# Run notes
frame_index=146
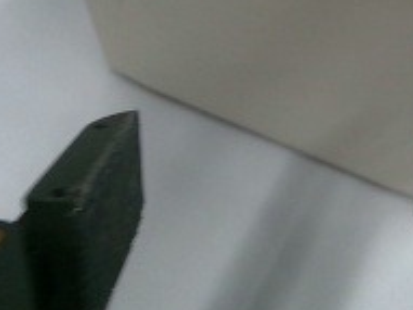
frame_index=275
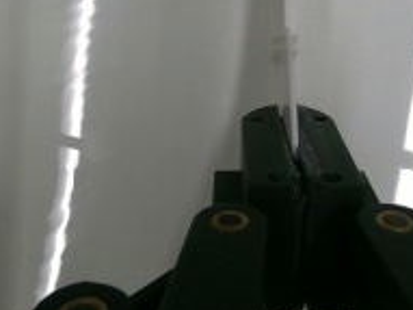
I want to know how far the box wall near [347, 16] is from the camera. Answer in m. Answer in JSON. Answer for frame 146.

{"result_m": 0.108}

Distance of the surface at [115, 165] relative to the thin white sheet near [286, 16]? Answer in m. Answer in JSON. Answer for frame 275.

{"result_m": 0.086}

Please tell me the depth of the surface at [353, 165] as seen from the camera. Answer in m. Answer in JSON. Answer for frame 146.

{"result_m": 0.174}

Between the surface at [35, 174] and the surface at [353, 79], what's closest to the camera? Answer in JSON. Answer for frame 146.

{"result": "surface at [353, 79]"}

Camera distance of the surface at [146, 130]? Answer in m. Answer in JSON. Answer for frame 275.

{"result_m": 0.182}

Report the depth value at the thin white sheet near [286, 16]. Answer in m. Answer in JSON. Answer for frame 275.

{"result_m": 0.172}

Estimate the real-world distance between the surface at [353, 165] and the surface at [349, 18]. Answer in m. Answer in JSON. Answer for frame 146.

{"result_m": 0.078}

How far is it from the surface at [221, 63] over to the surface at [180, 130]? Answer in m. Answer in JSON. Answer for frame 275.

{"result_m": 0.030}

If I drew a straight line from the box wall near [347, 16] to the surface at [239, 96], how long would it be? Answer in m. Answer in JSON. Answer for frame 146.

{"result_m": 0.064}

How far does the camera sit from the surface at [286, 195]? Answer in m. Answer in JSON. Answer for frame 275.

{"result_m": 0.081}

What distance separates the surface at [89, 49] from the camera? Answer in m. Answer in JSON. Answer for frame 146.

{"result_m": 0.210}

